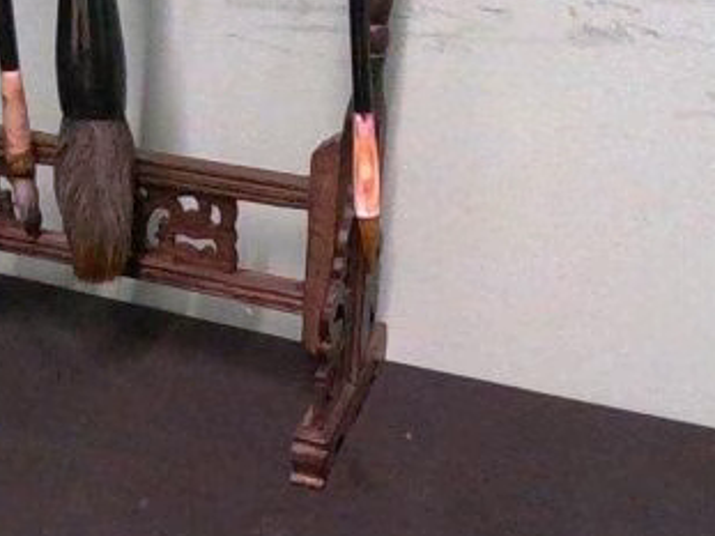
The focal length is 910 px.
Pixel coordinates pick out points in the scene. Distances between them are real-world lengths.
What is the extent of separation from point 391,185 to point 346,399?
94mm

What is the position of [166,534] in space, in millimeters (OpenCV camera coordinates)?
(-69, 97, 318)

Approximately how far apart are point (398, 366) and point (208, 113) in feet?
0.47

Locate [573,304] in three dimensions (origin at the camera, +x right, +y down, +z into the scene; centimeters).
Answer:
(9.2, 1.6, 38.9)

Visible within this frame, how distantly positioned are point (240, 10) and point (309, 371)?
0.524ft

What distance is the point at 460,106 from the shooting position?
370mm

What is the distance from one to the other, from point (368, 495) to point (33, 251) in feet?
0.59

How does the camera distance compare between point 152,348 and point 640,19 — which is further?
point 152,348

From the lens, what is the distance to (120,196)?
34.7cm

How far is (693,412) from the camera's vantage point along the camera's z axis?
1.285 ft

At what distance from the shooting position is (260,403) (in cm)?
39.3

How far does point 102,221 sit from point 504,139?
16.1 centimetres

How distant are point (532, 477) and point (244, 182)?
6.40 inches

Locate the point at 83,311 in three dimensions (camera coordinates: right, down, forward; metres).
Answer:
(-0.138, 0.022, 0.452)

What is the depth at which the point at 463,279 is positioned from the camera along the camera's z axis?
40.0 cm

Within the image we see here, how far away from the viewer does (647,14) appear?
0.34 m

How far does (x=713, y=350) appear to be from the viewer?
0.38m

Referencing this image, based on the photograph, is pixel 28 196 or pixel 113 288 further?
pixel 113 288

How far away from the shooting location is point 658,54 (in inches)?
13.39

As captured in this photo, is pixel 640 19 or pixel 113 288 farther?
pixel 113 288

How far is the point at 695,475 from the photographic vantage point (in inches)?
14.31
